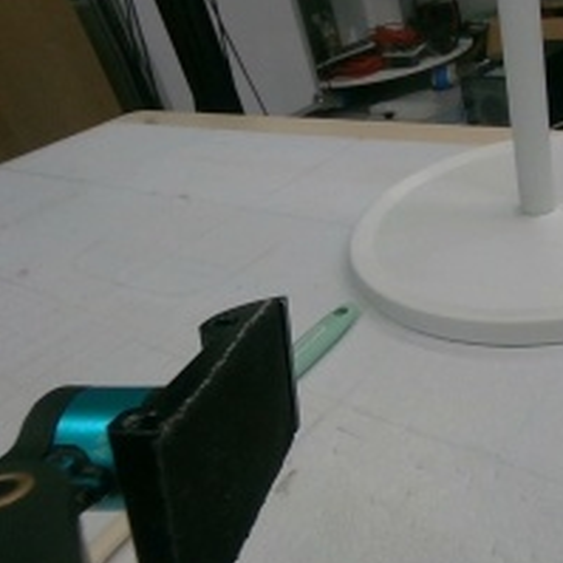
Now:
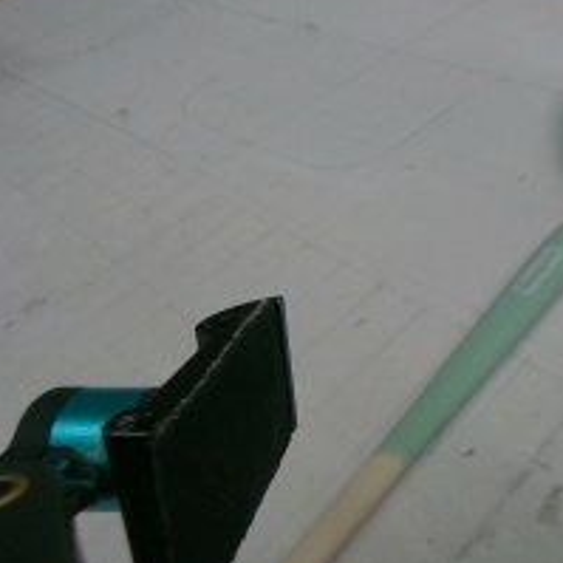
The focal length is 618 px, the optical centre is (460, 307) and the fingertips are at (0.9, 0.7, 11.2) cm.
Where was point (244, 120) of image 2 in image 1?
[120, 268]
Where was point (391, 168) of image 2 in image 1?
[224, 290]
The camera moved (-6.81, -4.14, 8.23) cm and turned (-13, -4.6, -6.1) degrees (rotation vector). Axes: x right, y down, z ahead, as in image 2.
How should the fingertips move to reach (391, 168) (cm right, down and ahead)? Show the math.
Match in image 1: (224, 290)
Lens distortion: small
With the camera's turn undone = (224, 290) rotated by (13, 4.6, 6.1) degrees = (283, 126)
Disparity in x = 283 - 391 = -108 px
Pixels from centre = 283 - 460 = -177 px
Depth = (focal length · move right - pixels from centre · move ahead) / disparity = (618 · (-6.81) - (-177) · 8.23) / (-108) = (-4208.58 - (-1456.71)) / (-108) = -2751.87 / (-108) = 25.5 cm
Right of the camera = (x - centre x) · depth / focal length = (391 - 460) · 25.5 / 618 = -2.8 cm
Down from the camera = (y - centre y) · depth / focal length = (168 - 307) · 25.5 / 618 = -5.7 cm
From the fingertips = (right, down, depth) - fingertips = (-2.8, -5.7, 25.5) - (0.9, 0.7, 11.2) = (-3.7, -6.4, 14.3) cm
Is that point where the fingertips would close? no
